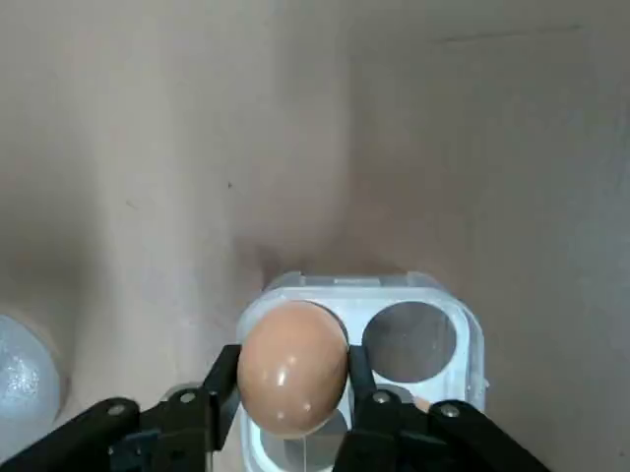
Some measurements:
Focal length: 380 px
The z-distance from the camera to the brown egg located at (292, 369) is 0.128 m.
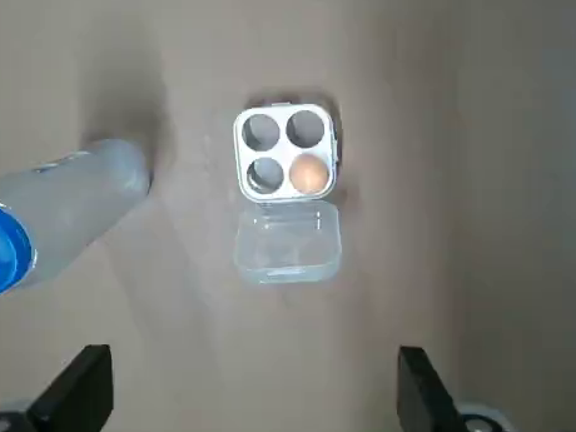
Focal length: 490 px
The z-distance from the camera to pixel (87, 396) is 0.125 m.
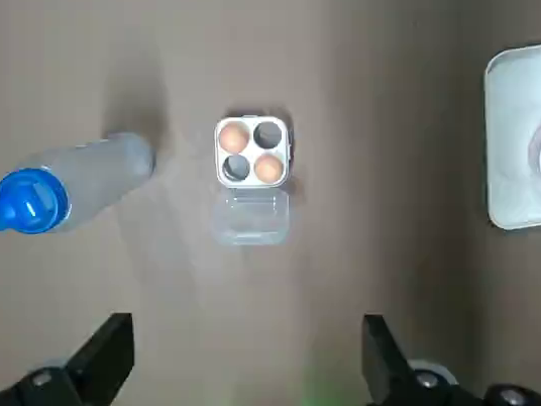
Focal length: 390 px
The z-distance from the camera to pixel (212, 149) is 0.593 m.
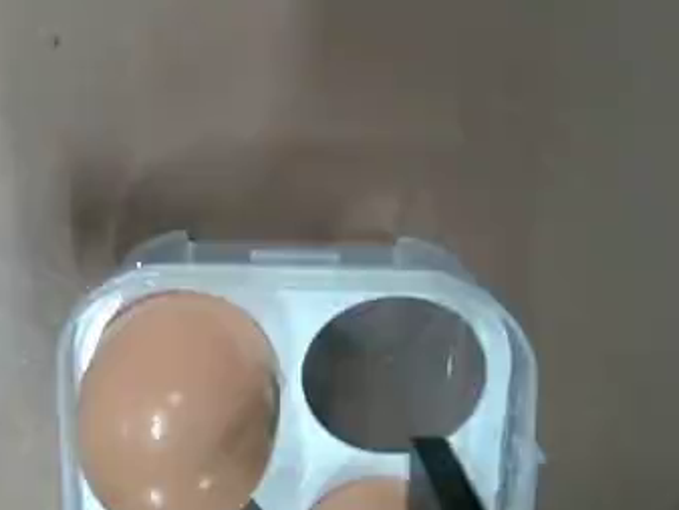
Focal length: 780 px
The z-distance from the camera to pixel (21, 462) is 0.211 m.
